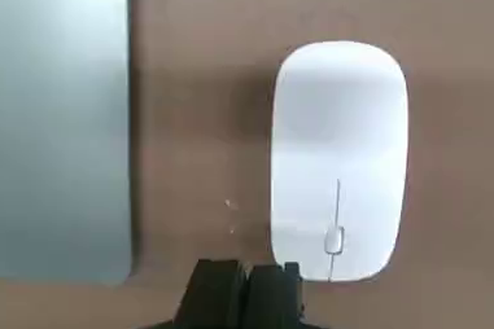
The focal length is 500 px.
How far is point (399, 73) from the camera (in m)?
0.22
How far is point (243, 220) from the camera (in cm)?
23.9
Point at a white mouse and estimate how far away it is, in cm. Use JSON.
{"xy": [341, 100], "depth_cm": 21.7}
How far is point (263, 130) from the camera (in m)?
0.23
